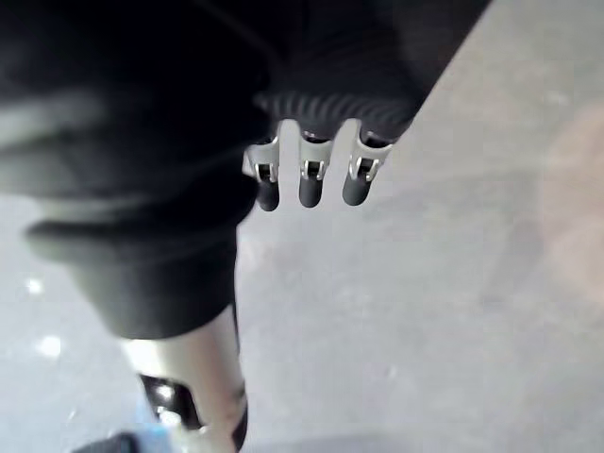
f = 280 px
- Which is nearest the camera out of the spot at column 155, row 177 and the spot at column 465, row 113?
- The spot at column 155, row 177.
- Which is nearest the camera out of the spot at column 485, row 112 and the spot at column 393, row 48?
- The spot at column 393, row 48.
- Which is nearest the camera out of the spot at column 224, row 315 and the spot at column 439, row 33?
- The spot at column 439, row 33.
